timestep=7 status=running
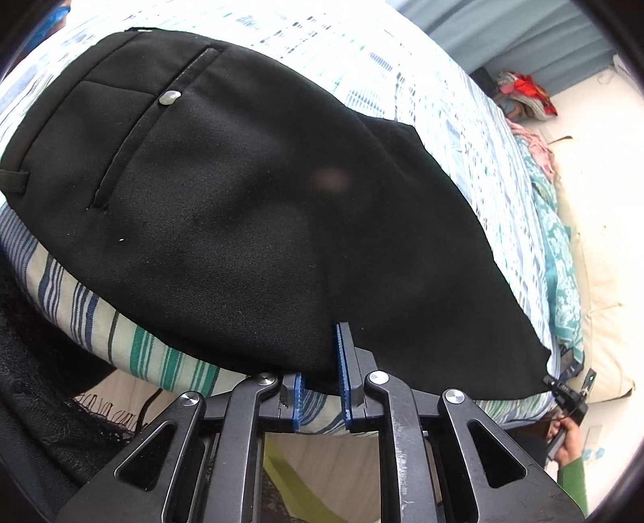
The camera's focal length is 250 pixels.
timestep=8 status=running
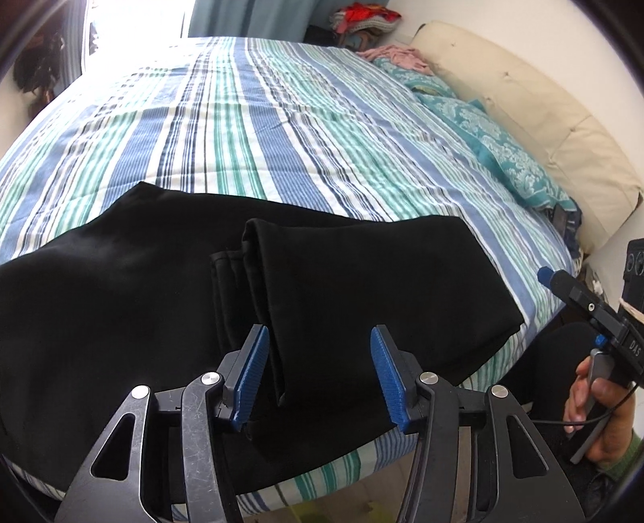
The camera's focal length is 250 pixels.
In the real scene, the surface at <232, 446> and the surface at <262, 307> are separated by 95mm, point to point.
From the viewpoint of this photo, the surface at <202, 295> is 161mm away.
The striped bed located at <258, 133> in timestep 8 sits 336mm from the camera.
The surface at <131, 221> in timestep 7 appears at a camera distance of 82mm.
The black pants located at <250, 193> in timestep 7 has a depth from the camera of 113mm.
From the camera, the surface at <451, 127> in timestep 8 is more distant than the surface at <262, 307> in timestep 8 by 545mm.
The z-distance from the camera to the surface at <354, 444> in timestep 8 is 137mm.
